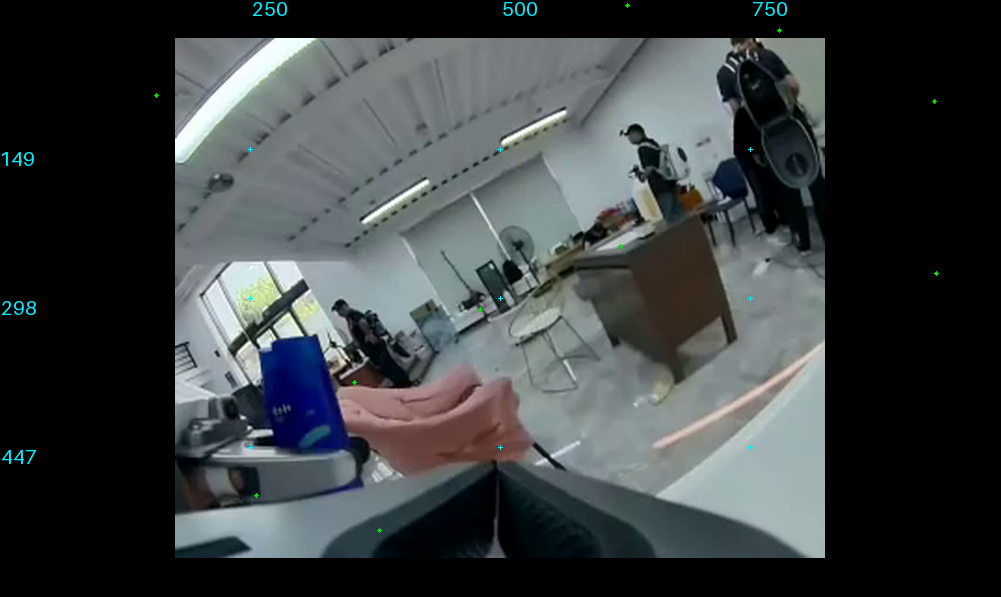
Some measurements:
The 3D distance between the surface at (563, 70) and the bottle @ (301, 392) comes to 4.92 m.
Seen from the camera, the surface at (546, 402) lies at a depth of 1.86 m.
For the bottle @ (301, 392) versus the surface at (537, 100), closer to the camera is the bottle @ (301, 392).
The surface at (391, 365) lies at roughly 3.69 m from the camera.
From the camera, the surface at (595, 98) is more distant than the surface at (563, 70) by 1.07 m.
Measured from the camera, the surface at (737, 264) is 2.05 m away.
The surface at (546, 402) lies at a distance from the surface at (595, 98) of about 5.45 m.
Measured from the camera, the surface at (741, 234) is 2.59 m away.
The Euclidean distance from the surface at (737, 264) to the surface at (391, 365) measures 4.15 m.
